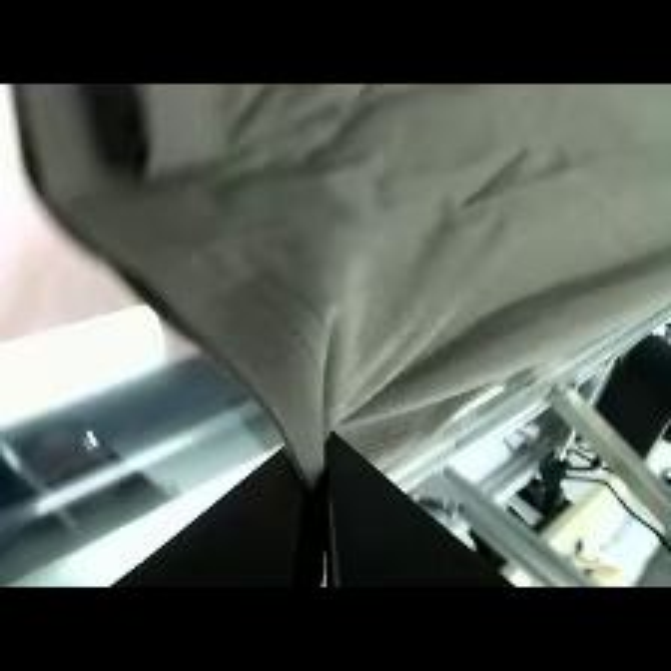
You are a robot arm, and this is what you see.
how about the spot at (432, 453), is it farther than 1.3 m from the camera No.
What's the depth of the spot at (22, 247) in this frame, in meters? 0.234 m.
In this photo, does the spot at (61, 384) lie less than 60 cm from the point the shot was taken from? Yes.
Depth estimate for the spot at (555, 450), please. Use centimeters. 78.3 cm.
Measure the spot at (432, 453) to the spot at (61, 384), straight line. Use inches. 13.1 in.
